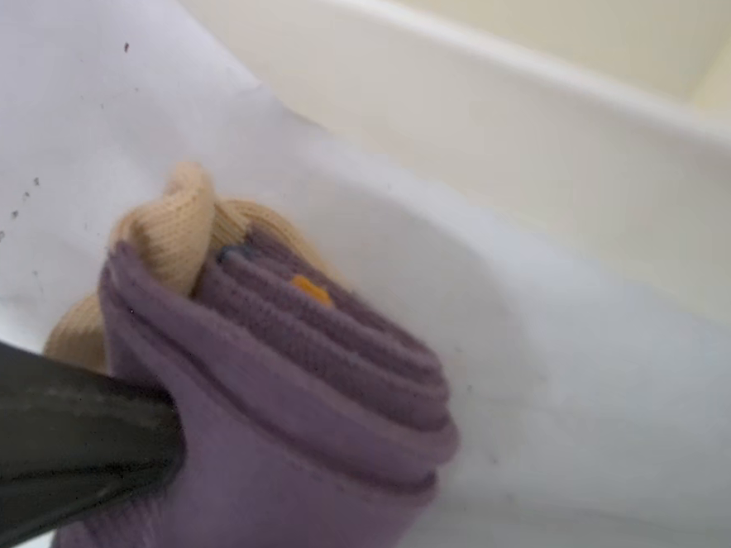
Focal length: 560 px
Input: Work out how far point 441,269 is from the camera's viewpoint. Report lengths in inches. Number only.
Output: 4.5
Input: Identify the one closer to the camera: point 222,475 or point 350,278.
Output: point 222,475
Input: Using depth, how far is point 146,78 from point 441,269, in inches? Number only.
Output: 3.3
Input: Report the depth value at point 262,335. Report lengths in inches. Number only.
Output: 3.5
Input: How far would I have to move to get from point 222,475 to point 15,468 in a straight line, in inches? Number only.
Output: 1.2
